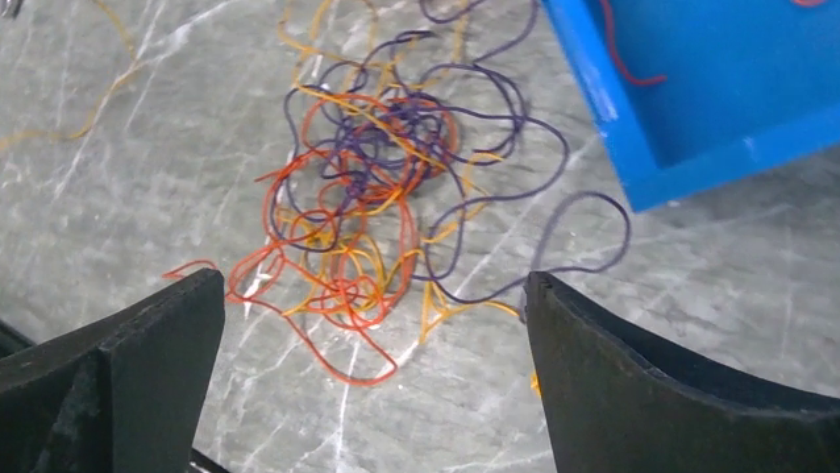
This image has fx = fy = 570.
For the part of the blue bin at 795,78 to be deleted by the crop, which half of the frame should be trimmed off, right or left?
right
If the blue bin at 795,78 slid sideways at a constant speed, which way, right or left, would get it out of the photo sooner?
right
